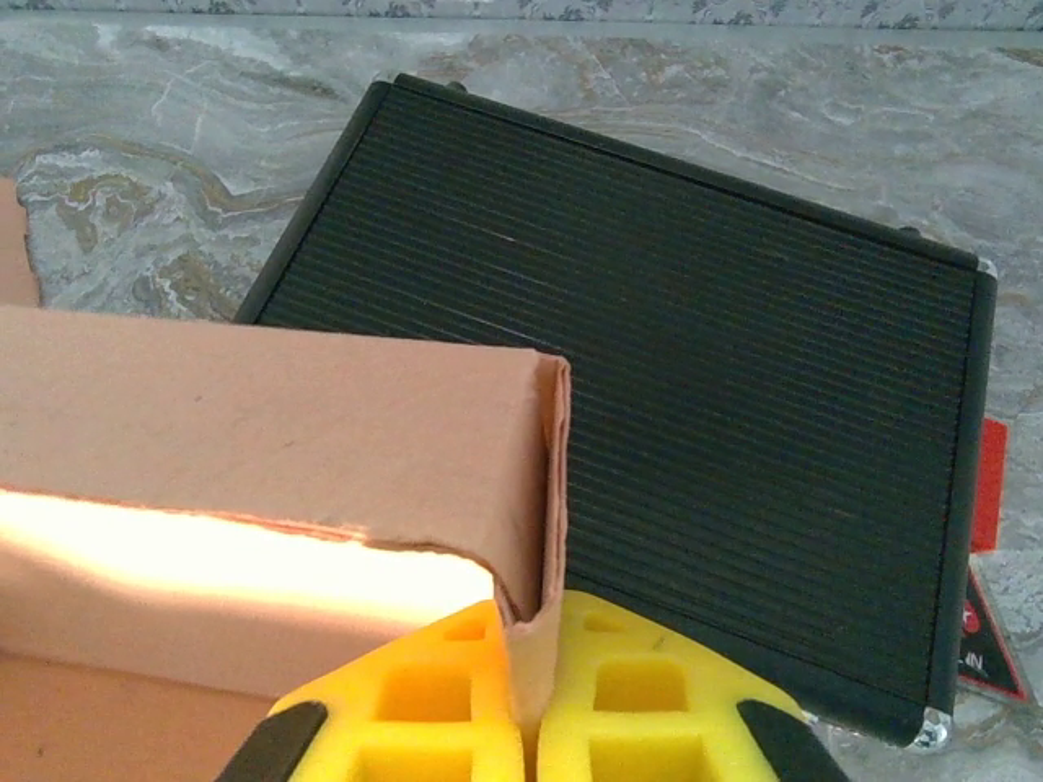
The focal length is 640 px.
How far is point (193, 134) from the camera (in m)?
0.361
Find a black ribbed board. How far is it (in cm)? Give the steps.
Position in the image: (776, 354)
Opposite edges: (314, 189), (968, 520)
Span in the image = √((968 − 314)² + (520 − 189)²) = 733 px
Real span ≈ 29.1 cm
Distance from the camera = focal length × real span / span in the image = 640 × 29.1 / 733 = 25.4 cm
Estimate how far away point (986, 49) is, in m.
0.410
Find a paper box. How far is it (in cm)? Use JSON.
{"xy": [240, 505], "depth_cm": 6.7}
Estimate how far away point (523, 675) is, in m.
0.063
